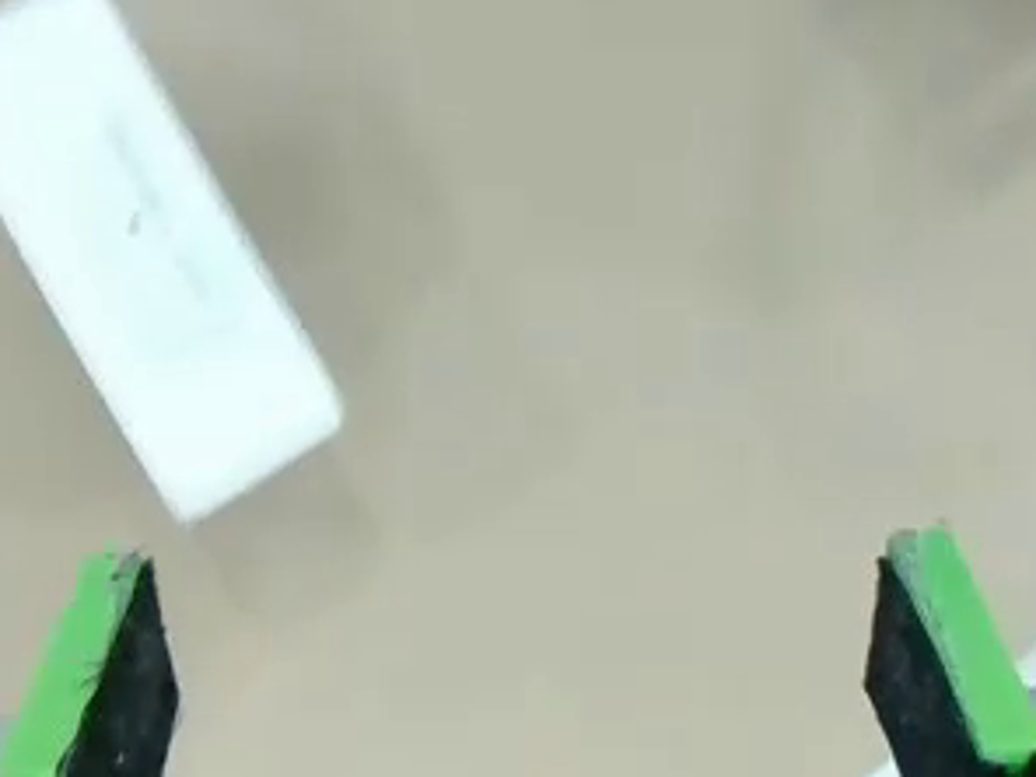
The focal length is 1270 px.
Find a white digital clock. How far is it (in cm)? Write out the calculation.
Position in the image: (134, 243)
Opposite edges: (43, 292), (219, 190)
Apparent size = sqrt((219 - 43)^2 + (292 - 190)^2) = 203 px
True size ≈ 4.8 cm
Depth = focal length * true size / apparent size = 1270 * 4.8 / 203 = 30.0 cm
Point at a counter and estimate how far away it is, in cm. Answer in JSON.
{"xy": [561, 288], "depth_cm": 38.7}
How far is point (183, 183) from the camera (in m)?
0.293
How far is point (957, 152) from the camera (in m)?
0.430
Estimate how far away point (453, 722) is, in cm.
36.1
